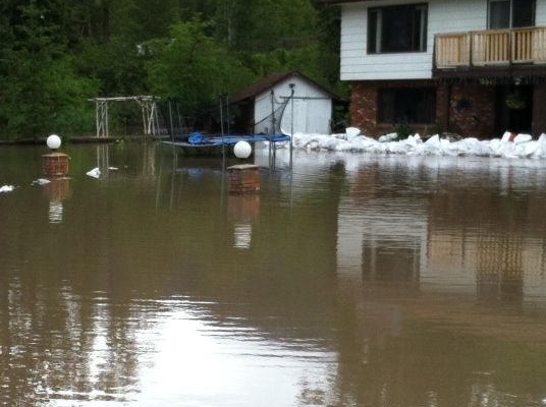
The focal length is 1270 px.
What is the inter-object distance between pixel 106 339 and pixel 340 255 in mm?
4881

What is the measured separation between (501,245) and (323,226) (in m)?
2.95

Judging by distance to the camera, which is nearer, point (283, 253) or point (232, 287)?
point (232, 287)

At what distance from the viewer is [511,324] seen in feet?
32.8

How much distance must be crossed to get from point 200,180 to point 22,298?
15.0 metres

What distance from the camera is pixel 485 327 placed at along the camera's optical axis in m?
9.88

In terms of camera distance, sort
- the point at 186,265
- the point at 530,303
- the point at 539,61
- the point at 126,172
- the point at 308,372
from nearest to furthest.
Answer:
1. the point at 308,372
2. the point at 530,303
3. the point at 186,265
4. the point at 126,172
5. the point at 539,61

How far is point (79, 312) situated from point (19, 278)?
2066 mm

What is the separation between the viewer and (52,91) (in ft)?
152

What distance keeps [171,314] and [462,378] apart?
3.00 m

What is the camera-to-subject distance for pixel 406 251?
46.6 ft

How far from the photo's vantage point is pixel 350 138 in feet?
135

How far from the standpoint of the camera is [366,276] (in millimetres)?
12397

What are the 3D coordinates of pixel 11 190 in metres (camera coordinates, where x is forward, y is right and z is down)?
(23.46, -4.84, -0.24)

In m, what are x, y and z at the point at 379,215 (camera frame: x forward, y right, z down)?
(18.38, 1.52, 0.18)

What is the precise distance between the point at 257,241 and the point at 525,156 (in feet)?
64.4

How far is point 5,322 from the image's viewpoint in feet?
33.1

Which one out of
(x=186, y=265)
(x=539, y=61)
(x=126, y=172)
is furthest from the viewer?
(x=539, y=61)

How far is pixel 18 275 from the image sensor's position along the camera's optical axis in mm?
12549

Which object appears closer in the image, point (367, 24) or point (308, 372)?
point (308, 372)

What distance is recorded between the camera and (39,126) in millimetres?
47143

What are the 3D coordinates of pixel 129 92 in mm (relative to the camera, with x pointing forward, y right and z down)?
(58137, -6515, -5053)

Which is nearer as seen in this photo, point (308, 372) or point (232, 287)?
point (308, 372)
